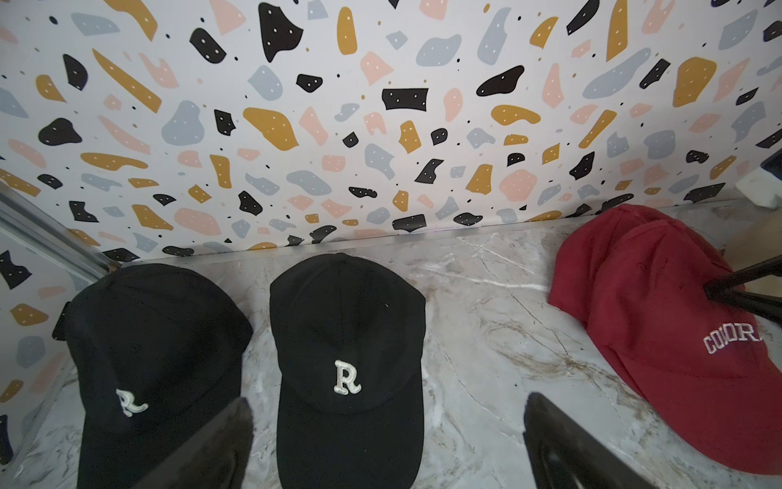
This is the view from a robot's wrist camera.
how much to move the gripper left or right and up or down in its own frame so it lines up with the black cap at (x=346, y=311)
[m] 0.040 m left; 0.084 m down
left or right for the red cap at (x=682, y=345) right
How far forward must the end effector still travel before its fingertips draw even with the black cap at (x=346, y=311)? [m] 0.158 m
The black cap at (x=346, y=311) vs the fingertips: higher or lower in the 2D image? higher
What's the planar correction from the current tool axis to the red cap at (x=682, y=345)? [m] 0.296 m right; 0.109 m down
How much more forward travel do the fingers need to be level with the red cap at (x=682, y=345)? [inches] 5.5 in
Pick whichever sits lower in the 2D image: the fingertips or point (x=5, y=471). point (x=5, y=471)
